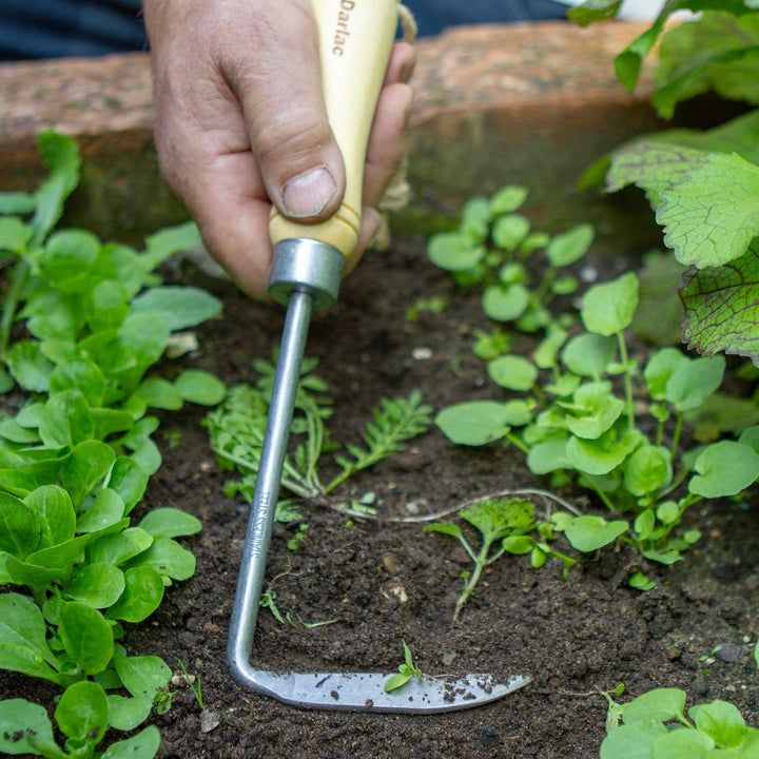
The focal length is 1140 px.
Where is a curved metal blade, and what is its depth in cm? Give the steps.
Pixel: (376, 695)
Edge pixels: (235, 678), (526, 684)
Apparent span = √((526 - 235)² + (684 - 678)²) = 291 px
Physical span ≈ 9.0 cm
Distance from the camera = focal length × physical span / apparent span = 1140 × 9.0 / 291 = 35.3 cm
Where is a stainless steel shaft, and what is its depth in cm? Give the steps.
Pixel: (268, 486)
Edge pixels: (236, 679), (299, 290)
Apparent span = √((299 - 236)² + (679 - 290)²) = 394 px
Physical span ≈ 12.7 cm
Distance from the camera = focal length × physical span / apparent span = 1140 × 12.7 / 394 = 36.7 cm
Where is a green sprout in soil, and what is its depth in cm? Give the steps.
Pixel: (307, 434)
Edge pixels: (212, 441), (427, 428)
Apparent span = √((427 - 212)² + (441 - 428)²) = 215 px
Physical span ≈ 8.0 cm
Distance from the camera = focal length × physical span / apparent span = 1140 × 8.0 / 215 = 42.4 cm
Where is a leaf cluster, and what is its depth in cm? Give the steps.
Pixel: (509, 259)
Edge pixels: (459, 224), (570, 293)
Apparent span = √((570 - 459)² + (293 - 224)²) = 131 px
Physical span ≈ 5.7 cm
Distance from the camera = focal length × physical span / apparent span = 1140 × 5.7 / 131 = 49.6 cm
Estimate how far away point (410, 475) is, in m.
0.422
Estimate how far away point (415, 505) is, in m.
0.408
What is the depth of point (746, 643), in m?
0.369
